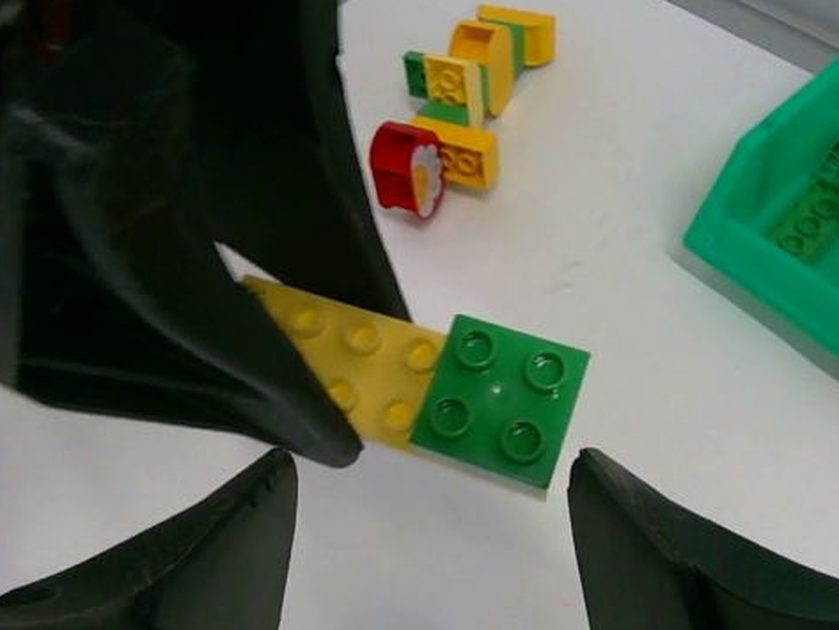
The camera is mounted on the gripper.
The gap from the gripper tips to the green lego near 504,396 is around 2 cm.
In the gripper's forward direction, the gap from the tips to the green bin near 752,263 measures 21 cm.
Measured at the fingertips, my distance to the yellow lego near 353,361 is 4 cm.
Relative to the end effector, the green bin near 752,263 falls on the right.
